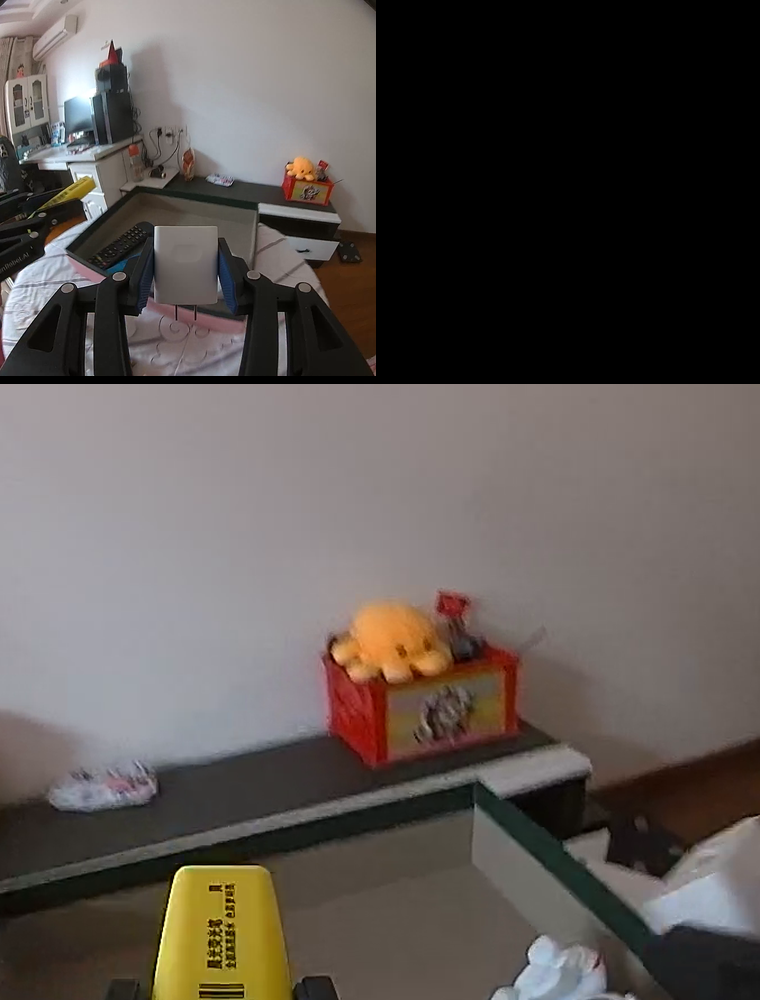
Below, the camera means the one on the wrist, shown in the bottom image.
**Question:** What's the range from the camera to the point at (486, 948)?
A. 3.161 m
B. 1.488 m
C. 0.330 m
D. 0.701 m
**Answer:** C

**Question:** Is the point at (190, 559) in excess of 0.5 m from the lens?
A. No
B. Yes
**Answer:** B

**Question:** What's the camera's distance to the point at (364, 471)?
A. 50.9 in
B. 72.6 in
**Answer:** A

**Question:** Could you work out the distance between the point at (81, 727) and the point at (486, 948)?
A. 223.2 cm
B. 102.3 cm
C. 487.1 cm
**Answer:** B

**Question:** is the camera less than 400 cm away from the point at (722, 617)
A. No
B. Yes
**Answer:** B

